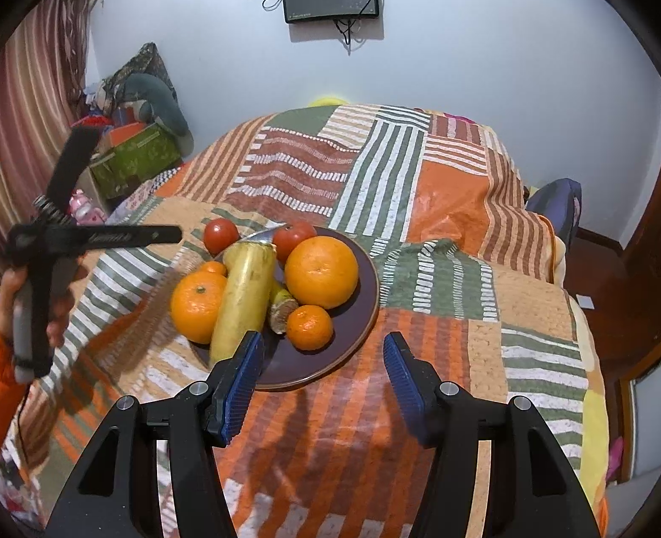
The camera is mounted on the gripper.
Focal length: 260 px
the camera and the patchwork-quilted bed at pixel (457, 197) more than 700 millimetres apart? No
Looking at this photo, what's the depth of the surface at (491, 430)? 5.9 centimetres
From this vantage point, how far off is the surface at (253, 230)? 33.3 centimetres
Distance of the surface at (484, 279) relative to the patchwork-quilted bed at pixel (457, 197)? 13.6 centimetres
